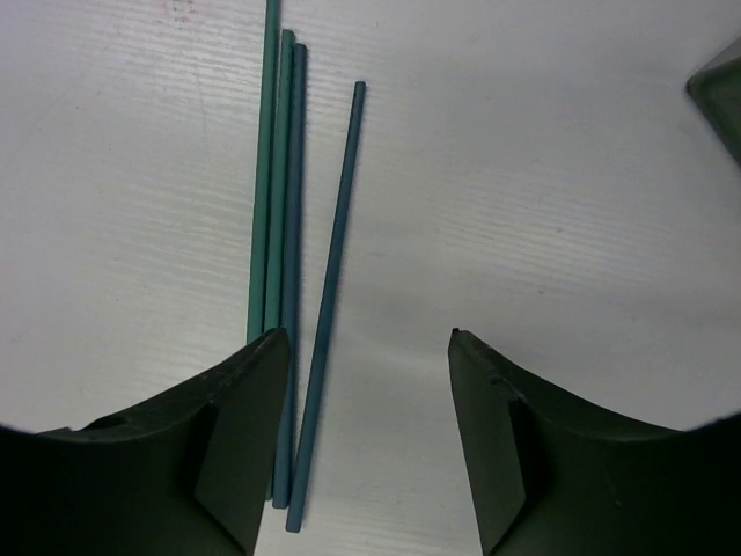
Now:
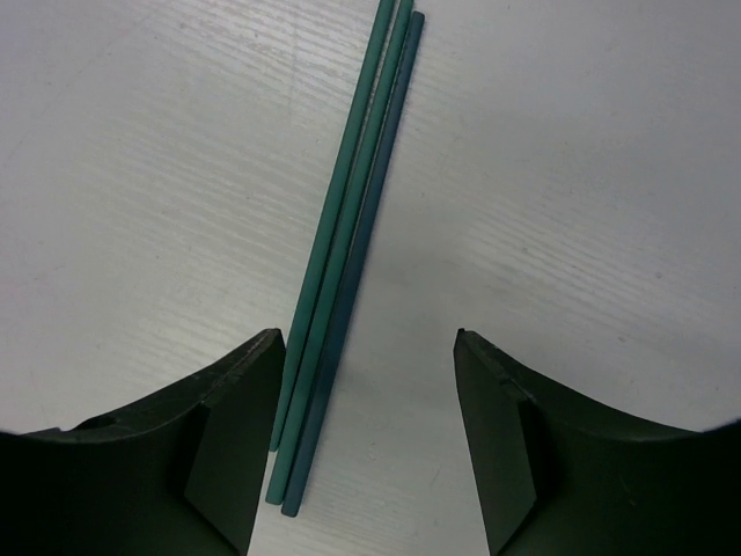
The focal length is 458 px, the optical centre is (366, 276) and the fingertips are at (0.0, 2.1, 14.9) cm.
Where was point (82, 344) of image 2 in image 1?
[65, 390]
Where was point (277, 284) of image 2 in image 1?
[227, 303]
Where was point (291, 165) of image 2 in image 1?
[218, 195]
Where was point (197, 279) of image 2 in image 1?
[156, 312]
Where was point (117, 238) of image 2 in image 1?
[78, 289]
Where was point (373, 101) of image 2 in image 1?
[277, 126]
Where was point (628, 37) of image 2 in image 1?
[486, 28]
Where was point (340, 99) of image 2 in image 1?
[249, 130]
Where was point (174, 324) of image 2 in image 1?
[143, 356]
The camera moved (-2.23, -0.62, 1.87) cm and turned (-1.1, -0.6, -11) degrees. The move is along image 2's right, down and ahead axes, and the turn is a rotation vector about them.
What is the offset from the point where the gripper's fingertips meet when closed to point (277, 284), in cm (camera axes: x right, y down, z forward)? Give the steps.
Match in image 1: (227, 303)
Lens distortion: small
Without the rotation = (227, 303) rotated by (1.1, 0.6, 11) degrees = (231, 268)
Shift in x = 231 - 277 = -46 px
Pixels from centre = 231 - 366 = -135 px
Depth = (focal length * move right - pixels from centre * move ahead) / shift = (458 * (-2.23) - (-135) * 1.87) / (-46) = (-1021.34 - (-252.45)) / (-46) = -768.89 / (-46) = 16.7 cm
Right of the camera = (x - centre x) * depth / focal length = (277 - 366) * 16.7 / 458 = -3.2 cm
Down from the camera = (y - centre y) * depth / focal length = (284 - 276) * 16.7 / 458 = 0.3 cm
Offset = (right, down, depth) - fingertips = (-3.2, 0.3, 16.7) - (0.0, 2.1, 14.9) = (-3.2, -1.8, 1.8) cm
Would the fingertips close on that exact spot? no
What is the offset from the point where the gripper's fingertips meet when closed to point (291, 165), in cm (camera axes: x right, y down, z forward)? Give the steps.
Match in image 1: (218, 195)
Lens distortion: small
Without the rotation = (218, 195) rotated by (1.1, 0.6, 11) degrees = (242, 160)
Shift in x = 242 - 291 = -49 px
Pixels from centre = 242 - 366 = -124 px
Depth = (focal length * move right - pixels from centre * move ahead) / shift = (458 * (-2.23) - (-124) * 1.87) / (-49) = (-1021.34 - (-231.88)) / (-49) = -789.46 / (-49) = 16.1 cm
Right of the camera = (x - centre x) * depth / focal length = (291 - 366) * 16.1 / 458 = -2.6 cm
Down from the camera = (y - centre y) * depth / focal length = (165 - 276) * 16.1 / 458 = -3.9 cm
Offset = (right, down, depth) - fingertips = (-2.6, -3.9, 16.1) - (0.0, 2.1, 14.9) = (-2.6, -6.0, 1.2) cm
Would the fingertips close on that exact spot? no
